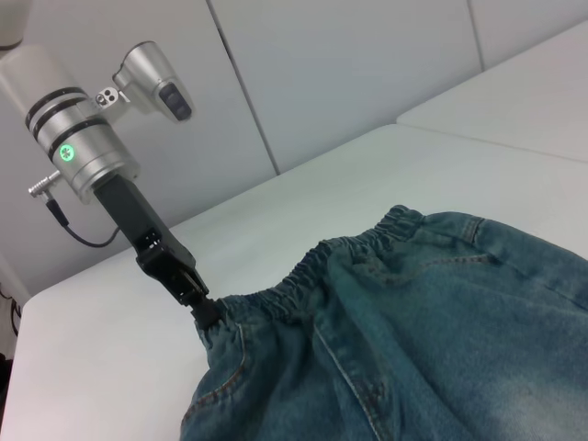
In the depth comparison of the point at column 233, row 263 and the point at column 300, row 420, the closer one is the point at column 300, row 420.
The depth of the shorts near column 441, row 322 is 38.1 cm.
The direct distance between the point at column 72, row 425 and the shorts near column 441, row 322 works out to 31.0 cm.
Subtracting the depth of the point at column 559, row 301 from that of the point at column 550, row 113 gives 28.1 cm.
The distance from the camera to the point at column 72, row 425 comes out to 46.1 cm.
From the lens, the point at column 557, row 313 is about 35.6 cm away.
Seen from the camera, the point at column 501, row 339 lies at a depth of 35.1 cm.
